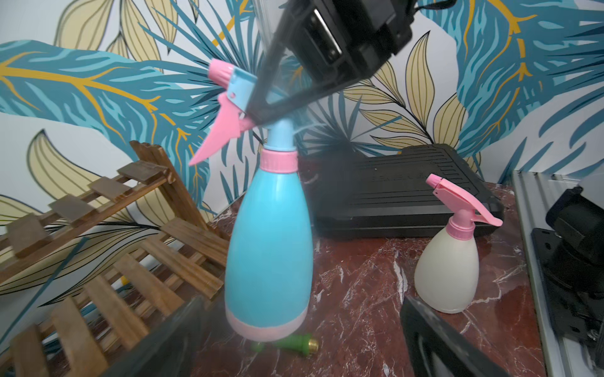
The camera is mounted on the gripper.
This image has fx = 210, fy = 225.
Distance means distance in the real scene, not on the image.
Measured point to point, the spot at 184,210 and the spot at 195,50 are 0.437 m apart.
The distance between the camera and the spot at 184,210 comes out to 0.376 m.
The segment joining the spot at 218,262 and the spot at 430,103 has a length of 0.643 m.
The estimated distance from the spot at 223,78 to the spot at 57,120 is 0.463 m.
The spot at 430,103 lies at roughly 0.589 m from the camera.
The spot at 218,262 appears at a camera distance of 0.312 m.
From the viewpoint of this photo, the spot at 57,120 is 0.386 m away.
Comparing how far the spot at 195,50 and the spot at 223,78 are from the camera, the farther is the spot at 195,50.
